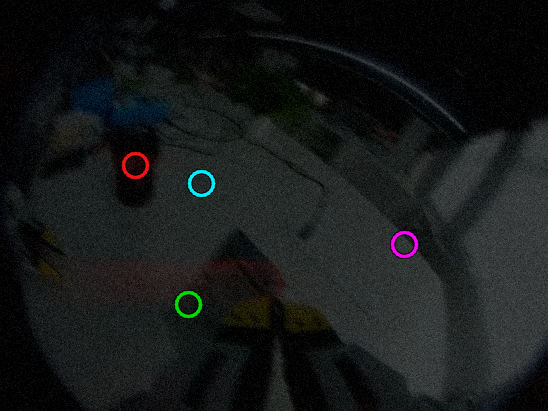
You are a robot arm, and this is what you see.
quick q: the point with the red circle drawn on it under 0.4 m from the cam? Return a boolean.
True
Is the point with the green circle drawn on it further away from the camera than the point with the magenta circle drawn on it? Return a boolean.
False
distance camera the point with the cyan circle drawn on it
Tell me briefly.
It's roughly 0.375 m from the lens.
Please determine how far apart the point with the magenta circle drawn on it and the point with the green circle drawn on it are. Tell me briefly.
Around 0.826 m.
